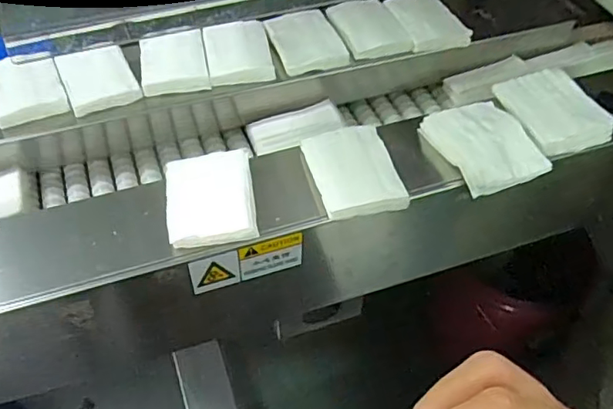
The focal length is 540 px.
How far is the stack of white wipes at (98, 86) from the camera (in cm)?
59.5
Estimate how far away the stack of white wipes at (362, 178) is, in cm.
50.0
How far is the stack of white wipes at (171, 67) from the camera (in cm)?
61.0
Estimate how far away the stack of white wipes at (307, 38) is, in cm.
63.4
